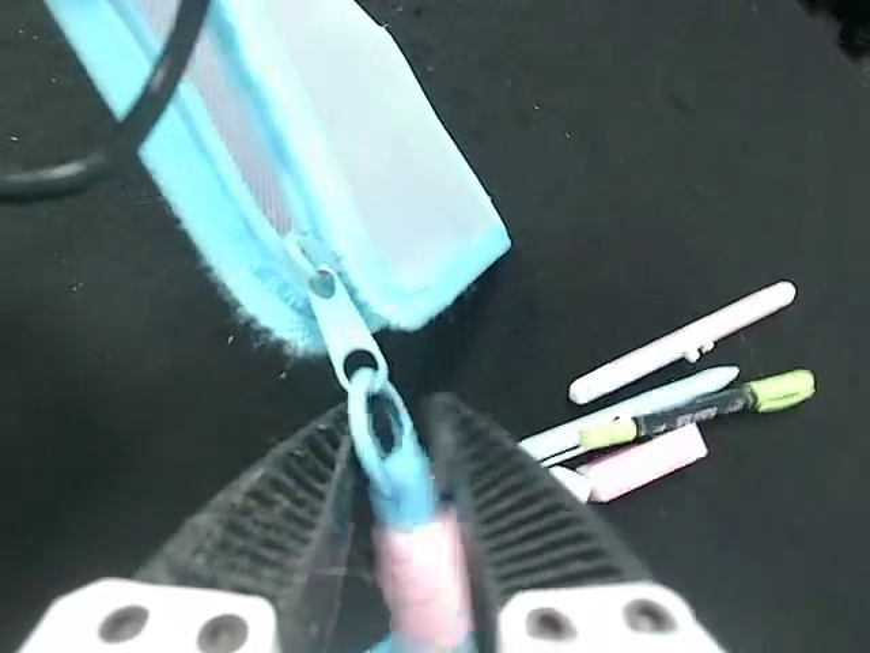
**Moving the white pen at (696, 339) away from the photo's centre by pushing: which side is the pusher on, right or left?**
left

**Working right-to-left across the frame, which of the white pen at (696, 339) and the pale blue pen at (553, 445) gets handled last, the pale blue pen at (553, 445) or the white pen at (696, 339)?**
the pale blue pen

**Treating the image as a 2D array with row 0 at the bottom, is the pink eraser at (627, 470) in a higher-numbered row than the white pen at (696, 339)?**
no

